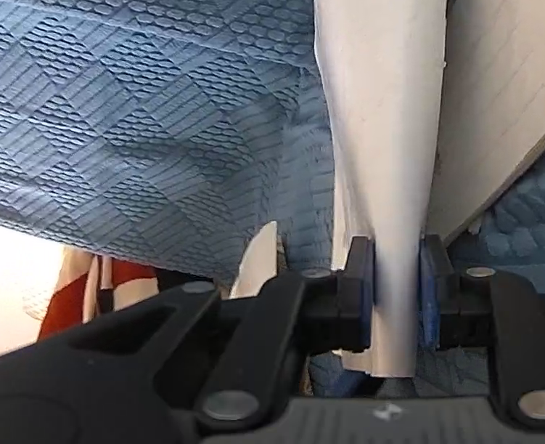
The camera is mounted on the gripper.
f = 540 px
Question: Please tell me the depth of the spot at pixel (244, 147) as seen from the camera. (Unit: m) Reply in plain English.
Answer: In camera coordinates, the spot at pixel (244, 147) has a depth of 0.536 m.

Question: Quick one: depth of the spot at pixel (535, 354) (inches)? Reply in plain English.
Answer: From the viewpoint of this photo, the spot at pixel (535, 354) is 2.6 in away.

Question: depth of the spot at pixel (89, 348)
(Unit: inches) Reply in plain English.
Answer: The spot at pixel (89, 348) lies at roughly 3.1 in from the camera.

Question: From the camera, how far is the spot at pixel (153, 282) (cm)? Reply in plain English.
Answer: Looking through the camera, the spot at pixel (153, 282) is about 70.8 cm away.

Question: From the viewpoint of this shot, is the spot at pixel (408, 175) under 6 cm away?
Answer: No.

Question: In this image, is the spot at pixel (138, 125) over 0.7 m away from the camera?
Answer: No.

